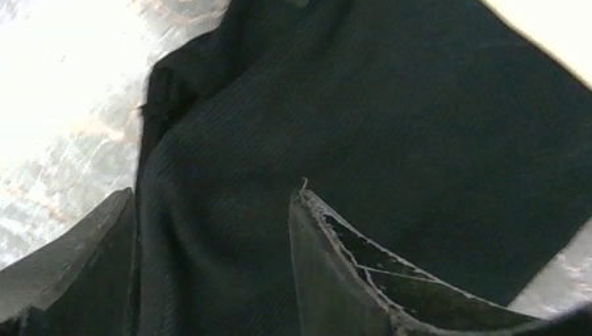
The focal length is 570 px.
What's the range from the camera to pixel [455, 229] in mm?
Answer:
206 millimeters
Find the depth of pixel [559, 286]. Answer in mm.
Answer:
222 millimeters
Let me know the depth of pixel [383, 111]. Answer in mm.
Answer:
195 millimeters
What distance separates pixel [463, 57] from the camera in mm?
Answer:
194 millimeters
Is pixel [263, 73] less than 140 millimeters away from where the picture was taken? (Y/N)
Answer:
N
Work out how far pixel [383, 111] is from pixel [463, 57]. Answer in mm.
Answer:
31 millimeters
